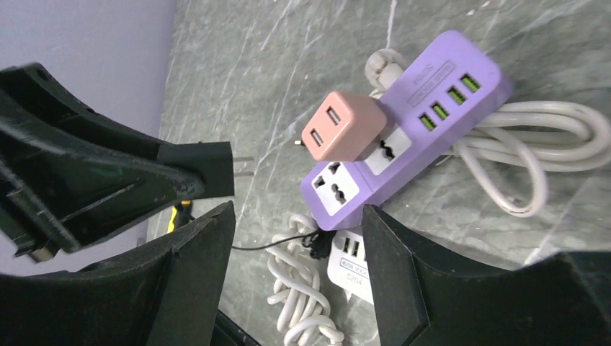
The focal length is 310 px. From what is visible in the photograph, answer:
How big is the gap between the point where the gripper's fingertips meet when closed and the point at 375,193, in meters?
0.09

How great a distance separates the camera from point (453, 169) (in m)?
0.24

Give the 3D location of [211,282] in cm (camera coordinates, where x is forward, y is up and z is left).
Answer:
(11.6, -4.1, 3.7)

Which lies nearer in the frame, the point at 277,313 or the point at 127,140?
the point at 127,140

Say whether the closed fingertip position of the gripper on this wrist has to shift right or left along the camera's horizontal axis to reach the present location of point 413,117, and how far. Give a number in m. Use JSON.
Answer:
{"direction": "right", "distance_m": 0.070}

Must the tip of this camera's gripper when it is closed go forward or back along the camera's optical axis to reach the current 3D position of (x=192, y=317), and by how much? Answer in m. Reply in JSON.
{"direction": "back", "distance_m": 0.052}

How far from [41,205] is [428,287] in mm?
197

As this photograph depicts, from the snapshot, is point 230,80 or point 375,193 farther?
point 230,80

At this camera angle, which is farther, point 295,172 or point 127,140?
point 295,172

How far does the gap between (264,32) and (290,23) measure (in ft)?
0.17

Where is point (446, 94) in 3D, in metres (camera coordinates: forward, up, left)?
(0.183, 0.045, -0.079)

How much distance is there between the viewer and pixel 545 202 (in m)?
0.18

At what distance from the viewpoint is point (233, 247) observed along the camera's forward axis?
424 millimetres

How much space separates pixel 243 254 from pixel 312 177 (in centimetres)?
20.7

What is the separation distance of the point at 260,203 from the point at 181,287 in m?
0.30

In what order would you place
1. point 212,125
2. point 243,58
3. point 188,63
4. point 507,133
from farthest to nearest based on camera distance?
point 188,63 > point 212,125 > point 243,58 > point 507,133

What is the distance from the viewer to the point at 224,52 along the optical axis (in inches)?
18.86

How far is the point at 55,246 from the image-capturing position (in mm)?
177

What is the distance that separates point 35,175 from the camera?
0.542ft

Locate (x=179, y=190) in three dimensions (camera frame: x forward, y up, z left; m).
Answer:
(0.201, -0.012, 0.085)

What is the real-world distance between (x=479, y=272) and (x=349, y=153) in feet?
0.43

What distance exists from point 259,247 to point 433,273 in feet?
1.11

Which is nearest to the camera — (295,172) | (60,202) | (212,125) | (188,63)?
(60,202)

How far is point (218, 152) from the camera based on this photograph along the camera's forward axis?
21.0cm

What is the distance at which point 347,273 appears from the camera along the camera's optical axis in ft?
0.85

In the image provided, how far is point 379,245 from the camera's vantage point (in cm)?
11.4

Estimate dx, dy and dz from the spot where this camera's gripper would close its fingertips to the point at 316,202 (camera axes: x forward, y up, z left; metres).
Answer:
(0.103, -0.006, -0.010)
